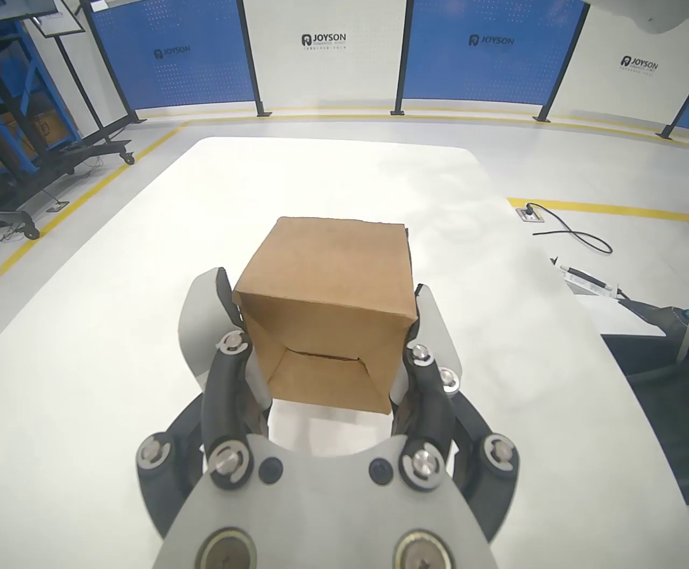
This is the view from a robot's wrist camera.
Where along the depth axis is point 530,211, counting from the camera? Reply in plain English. The camera is 1.42 metres from point 530,211.
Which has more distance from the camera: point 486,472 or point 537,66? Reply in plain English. I think point 537,66.
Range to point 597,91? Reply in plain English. 2.25 metres.
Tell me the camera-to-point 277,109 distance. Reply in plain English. Looks like 2.63 metres.
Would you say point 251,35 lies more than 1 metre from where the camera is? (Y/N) Y.
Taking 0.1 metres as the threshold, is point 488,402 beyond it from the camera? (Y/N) Y.
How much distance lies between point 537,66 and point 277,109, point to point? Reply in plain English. That's roughly 2.49 metres.
